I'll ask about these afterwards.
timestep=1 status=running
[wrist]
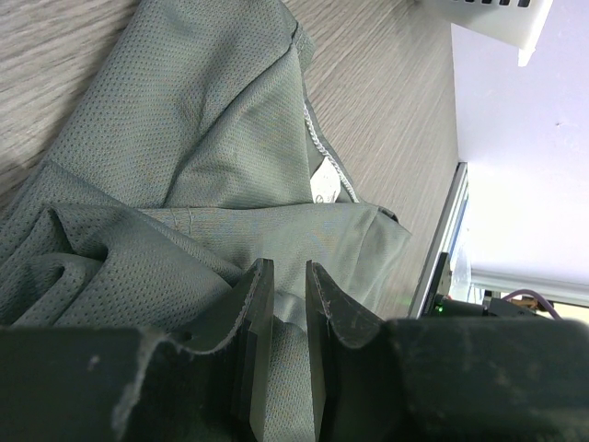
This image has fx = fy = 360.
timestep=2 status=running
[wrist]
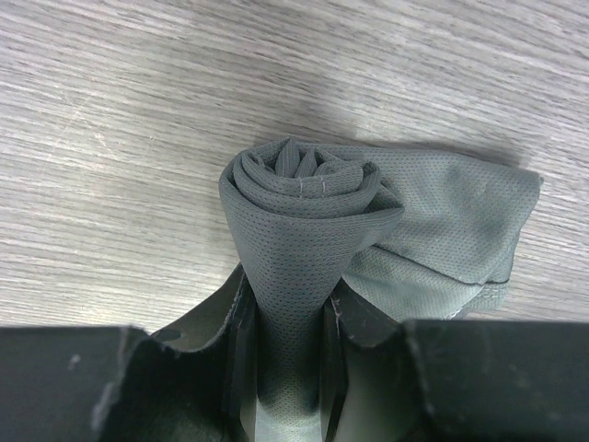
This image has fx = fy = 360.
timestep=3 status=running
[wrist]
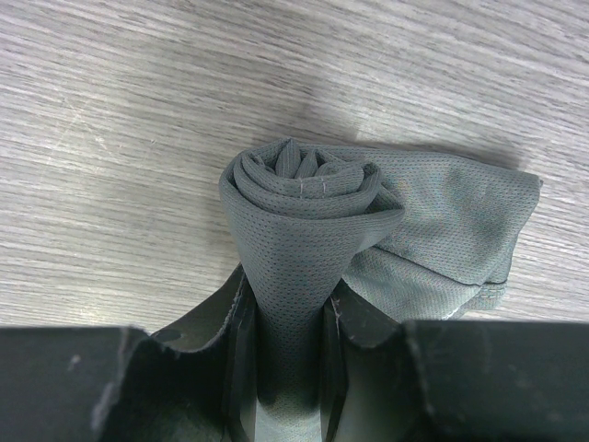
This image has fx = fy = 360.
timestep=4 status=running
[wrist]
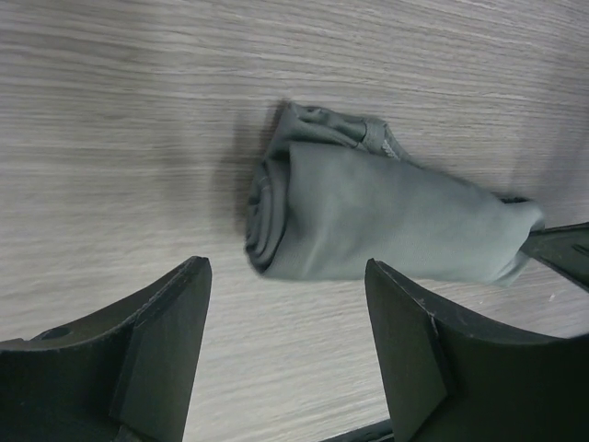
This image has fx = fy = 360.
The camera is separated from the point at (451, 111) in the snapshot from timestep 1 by 52 cm.
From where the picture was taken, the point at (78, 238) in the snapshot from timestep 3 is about 14 cm away.
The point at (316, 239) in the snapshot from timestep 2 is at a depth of 9 cm.
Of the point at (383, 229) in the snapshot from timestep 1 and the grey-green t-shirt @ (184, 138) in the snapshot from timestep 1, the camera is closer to the grey-green t-shirt @ (184, 138) in the snapshot from timestep 1.
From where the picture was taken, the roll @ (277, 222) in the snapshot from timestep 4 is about 17 cm away.
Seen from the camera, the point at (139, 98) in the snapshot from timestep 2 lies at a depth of 12 cm.
